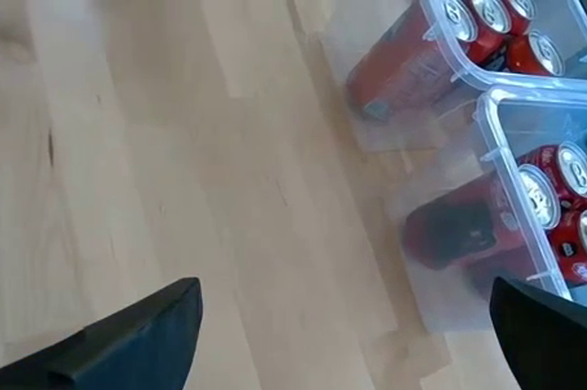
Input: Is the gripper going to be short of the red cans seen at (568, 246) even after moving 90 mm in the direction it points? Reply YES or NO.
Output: YES
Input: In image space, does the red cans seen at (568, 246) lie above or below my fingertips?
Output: In the photo, the red cans seen at (568, 246) is above the fingertips.
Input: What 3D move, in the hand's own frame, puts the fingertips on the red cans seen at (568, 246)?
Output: In the end effector's frame, the offset from the fingertips to the red cans seen at (568, 246) is 7.9 in right, 3.0 in down and 8.9 in forward.
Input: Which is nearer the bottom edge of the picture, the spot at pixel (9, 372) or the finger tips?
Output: The spot at pixel (9, 372) is closer to the bottom edge than the finger tips.
